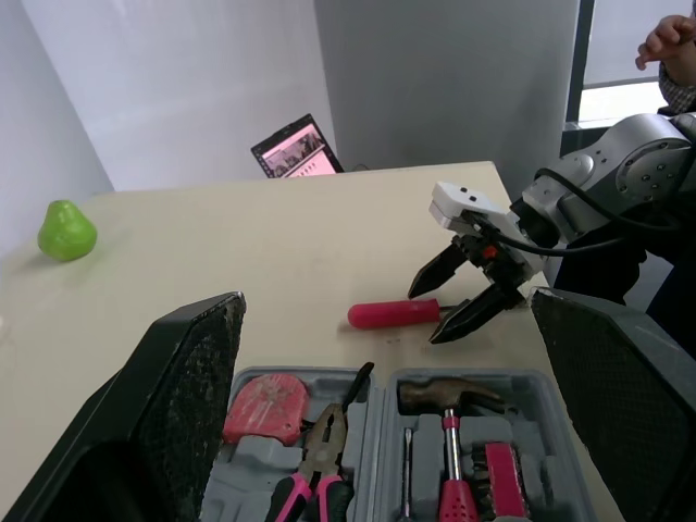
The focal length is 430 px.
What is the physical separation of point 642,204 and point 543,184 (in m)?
0.069

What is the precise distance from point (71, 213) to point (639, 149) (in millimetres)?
688

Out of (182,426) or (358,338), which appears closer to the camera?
(182,426)

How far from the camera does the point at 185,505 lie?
6.7 centimetres

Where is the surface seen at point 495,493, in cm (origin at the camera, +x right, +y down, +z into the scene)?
(8.3, 13.0, 24.3)

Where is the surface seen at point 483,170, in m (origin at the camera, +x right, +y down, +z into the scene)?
(0.211, -0.152, 0.674)

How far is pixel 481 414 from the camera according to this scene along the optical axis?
0.973 ft

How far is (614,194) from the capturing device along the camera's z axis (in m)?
0.304

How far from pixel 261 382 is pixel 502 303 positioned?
20.5 cm

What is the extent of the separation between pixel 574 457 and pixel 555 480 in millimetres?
21

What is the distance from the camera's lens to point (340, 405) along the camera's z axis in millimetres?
318

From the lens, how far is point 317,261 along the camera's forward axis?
0.524 meters

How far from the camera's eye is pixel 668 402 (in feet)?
0.197

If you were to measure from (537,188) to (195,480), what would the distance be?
0.338 m

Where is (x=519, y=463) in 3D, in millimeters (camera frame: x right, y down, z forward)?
(104, 121, 261)

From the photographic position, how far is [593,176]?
31.1 centimetres

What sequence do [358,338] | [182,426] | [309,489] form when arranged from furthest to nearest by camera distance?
[358,338] > [309,489] > [182,426]

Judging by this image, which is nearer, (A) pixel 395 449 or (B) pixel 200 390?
(B) pixel 200 390

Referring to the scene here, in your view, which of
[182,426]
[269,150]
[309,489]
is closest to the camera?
[182,426]

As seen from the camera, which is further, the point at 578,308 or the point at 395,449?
the point at 395,449

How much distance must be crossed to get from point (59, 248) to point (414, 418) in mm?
575

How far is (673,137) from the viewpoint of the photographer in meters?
0.281

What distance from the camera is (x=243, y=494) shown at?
0.280m
